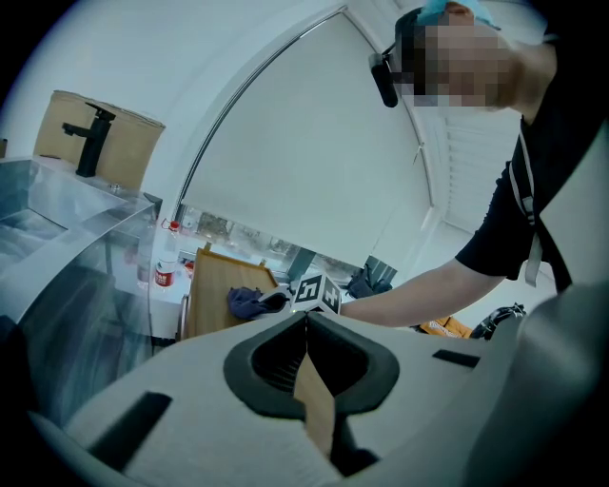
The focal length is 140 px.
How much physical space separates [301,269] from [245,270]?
700mm

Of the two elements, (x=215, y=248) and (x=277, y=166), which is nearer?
(x=277, y=166)

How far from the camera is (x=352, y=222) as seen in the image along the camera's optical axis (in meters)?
1.211

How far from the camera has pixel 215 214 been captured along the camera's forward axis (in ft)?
2.065

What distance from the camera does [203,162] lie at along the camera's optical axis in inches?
20.17

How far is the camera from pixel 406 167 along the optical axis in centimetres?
141.6

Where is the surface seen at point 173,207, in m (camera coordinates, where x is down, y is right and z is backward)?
(-0.147, -0.587, -0.510)

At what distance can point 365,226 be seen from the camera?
4.450 feet

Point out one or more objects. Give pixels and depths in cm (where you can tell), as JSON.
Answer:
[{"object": "cloth", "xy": [249, 303], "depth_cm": 28.3}, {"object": "bottle", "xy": [166, 271]}]

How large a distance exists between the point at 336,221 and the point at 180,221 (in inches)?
40.61

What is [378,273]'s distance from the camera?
231.2 centimetres

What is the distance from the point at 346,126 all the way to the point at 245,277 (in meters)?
1.091

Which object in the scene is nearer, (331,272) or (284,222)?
(284,222)

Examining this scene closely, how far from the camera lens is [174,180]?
370 millimetres

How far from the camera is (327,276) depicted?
0.835 feet

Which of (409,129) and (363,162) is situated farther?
(409,129)

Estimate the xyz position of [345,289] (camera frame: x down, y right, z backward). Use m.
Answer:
(0.603, 0.513, -1.671)

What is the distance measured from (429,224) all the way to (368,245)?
2.327 metres
